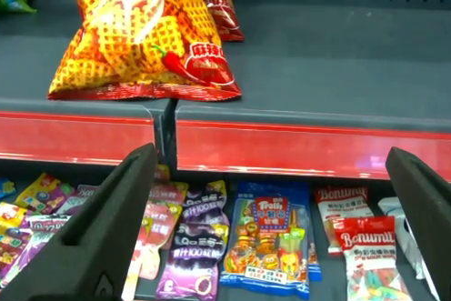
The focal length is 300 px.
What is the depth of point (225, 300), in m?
0.463
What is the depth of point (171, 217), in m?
0.543
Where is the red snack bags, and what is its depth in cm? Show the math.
Position in the image: (143, 45)
Edge pixels: (65, 49), (221, 51)
Size in pixels = sqrt((221 - 65)**2 + (51 - 49)**2) = 156 px
Actual size ~ 10.6 cm
Distance from the camera = focal length * actual size / size in pixels = 300 * 10.6 / 156 = 20.4 cm
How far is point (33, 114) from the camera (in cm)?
21.1
